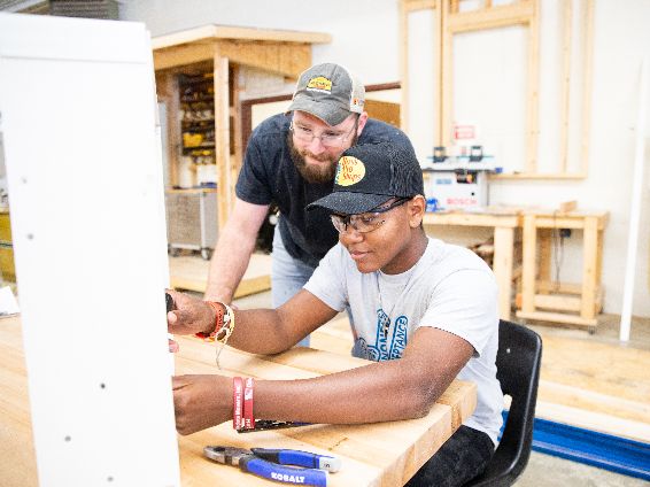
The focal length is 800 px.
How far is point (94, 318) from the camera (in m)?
0.986
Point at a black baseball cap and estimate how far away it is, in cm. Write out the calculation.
Pixel: (372, 178)
Endpoints: (307, 207), (417, 160)
Apparent size = √((417 − 307)² + (207 − 160)²) = 120 px
True size ≈ 24.4 cm
Depth = focal length × true size / apparent size = 800 × 24.4 / 120 = 162.7 cm
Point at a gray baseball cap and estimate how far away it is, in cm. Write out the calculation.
Pixel: (329, 93)
Endpoints: (295, 90), (364, 97)
Apparent size = √((364 − 295)² + (97 − 90)²) = 69 px
True size ≈ 17.2 cm
Depth = focal length × true size / apparent size = 800 × 17.2 / 69 = 199.4 cm
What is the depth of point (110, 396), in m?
0.999
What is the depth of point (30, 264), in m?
0.957
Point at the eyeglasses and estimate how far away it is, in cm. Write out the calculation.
Pixel: (365, 218)
Endpoints: (334, 227), (409, 199)
Apparent size = √((409 − 334)² + (227 − 199)²) = 80 px
True size ≈ 16.4 cm
Depth = focal length × true size / apparent size = 800 × 16.4 / 80 = 164.0 cm
